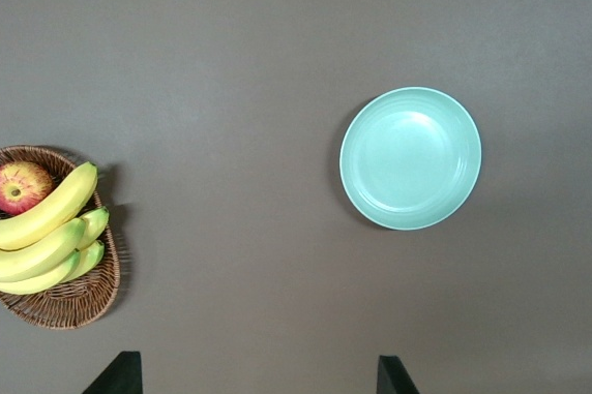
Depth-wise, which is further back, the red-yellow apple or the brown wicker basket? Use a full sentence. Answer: Ranking the red-yellow apple and the brown wicker basket by depth, the farther comes out as the brown wicker basket.
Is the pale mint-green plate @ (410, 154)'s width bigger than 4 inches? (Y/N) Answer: Y.
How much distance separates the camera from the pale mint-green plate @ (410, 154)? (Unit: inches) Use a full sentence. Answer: The camera sees the pale mint-green plate @ (410, 154) at a depth of 22.8 inches.
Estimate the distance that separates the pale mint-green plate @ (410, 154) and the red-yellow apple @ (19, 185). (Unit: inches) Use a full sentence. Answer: Measured in 3D, the distance from the pale mint-green plate @ (410, 154) to the red-yellow apple @ (19, 185) is 21.2 inches.
